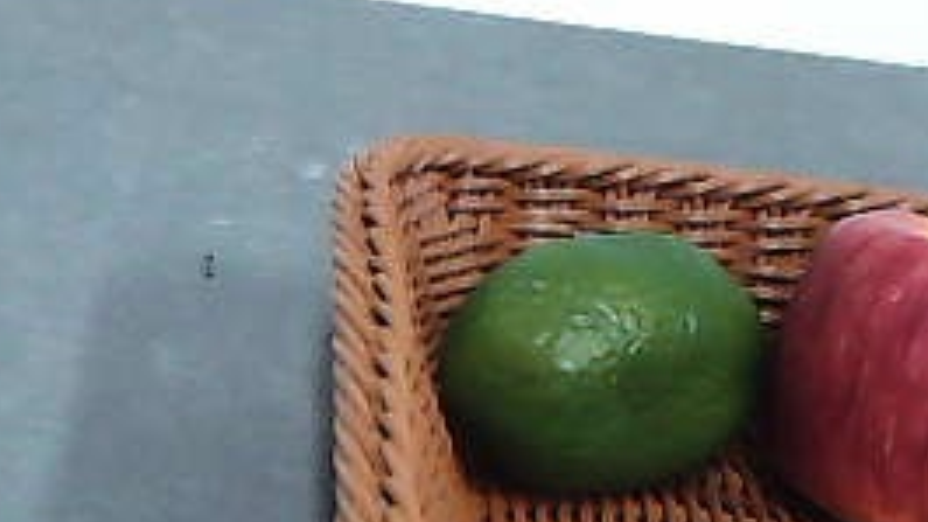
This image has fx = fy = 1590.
With the gripper opened to 5cm, will the green fruit located at column 604, row 352 fit between the fingers?
(A) No (B) Yes

A

